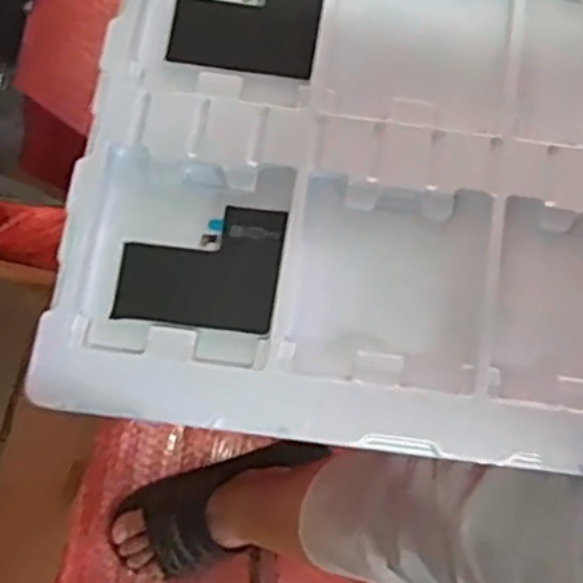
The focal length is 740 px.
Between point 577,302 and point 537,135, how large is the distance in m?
0.088

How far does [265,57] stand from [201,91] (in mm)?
38

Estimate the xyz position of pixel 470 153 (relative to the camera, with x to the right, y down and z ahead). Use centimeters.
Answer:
(9.1, -7.0, 36.2)

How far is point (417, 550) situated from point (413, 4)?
385 millimetres

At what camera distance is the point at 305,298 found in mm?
374

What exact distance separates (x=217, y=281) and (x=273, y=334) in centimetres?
3.9

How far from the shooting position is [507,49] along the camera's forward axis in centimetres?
37.0

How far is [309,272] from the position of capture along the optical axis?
1.228ft

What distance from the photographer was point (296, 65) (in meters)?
0.380

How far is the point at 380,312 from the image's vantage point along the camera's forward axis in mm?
373

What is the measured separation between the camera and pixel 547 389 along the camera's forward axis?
0.361 metres

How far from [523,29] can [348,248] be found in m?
0.150

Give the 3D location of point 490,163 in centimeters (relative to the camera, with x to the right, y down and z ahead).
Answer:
(10.0, -6.5, 36.0)

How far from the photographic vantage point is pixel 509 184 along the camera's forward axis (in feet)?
1.174

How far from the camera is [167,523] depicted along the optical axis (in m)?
0.883

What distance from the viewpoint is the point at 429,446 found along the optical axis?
363 millimetres

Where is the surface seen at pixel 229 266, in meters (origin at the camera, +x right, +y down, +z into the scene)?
(-0.029, -0.014, 0.381)

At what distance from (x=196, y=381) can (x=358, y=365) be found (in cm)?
7.6
